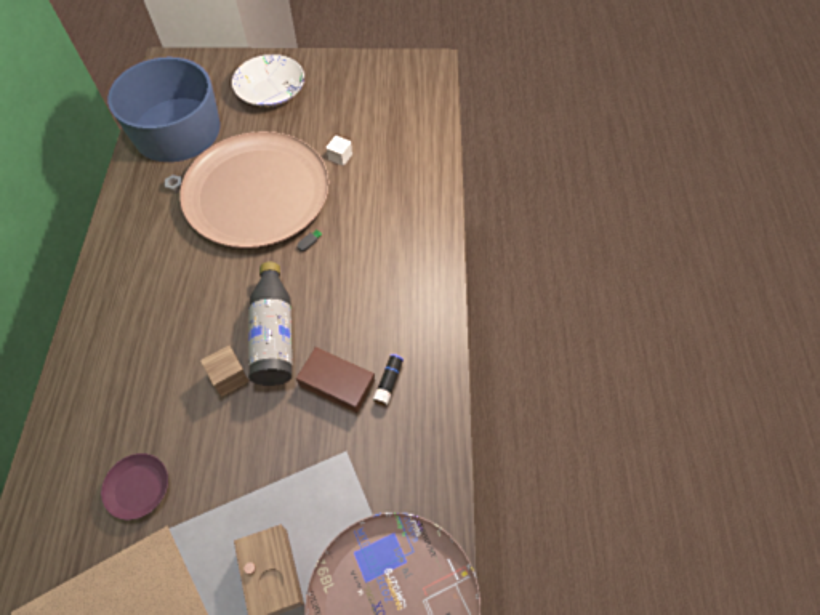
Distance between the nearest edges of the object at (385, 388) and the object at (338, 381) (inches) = 0.3 inches
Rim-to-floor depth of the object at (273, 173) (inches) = 0.7 inches
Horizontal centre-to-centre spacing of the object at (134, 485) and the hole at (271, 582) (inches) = 8.7 inches
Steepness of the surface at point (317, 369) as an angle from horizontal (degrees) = 0 degrees
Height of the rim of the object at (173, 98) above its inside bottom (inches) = 3.2 inches
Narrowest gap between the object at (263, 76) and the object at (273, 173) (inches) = 2.1 inches
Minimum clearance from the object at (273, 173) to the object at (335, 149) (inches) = 0.6 inches
